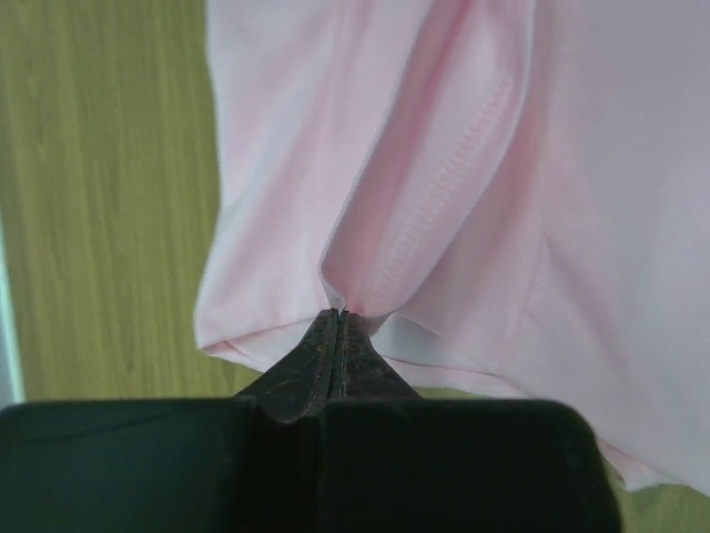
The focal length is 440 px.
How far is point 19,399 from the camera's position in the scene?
1.250 feet

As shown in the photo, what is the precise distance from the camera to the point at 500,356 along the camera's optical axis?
0.633ft

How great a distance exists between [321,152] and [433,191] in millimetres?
61

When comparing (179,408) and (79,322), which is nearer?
(179,408)

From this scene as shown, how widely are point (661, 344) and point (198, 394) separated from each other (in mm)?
257

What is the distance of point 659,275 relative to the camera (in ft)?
0.54

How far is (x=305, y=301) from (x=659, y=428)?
16.5cm

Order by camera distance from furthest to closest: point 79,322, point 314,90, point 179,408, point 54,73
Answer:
point 79,322
point 54,73
point 314,90
point 179,408

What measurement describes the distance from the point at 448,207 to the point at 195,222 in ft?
0.51

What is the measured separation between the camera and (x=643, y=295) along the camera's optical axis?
0.17m

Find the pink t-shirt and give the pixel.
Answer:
(444, 167)

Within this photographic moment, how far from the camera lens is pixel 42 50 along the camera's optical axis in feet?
0.95

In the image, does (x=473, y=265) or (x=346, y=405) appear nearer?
(x=346, y=405)

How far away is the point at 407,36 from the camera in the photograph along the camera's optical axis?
0.18 meters

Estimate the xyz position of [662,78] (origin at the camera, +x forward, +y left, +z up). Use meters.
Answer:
(0.151, -0.107, 0.068)

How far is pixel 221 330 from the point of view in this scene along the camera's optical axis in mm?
252

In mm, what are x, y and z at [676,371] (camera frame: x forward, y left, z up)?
(167, -124, -38)

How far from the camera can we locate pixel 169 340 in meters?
0.29
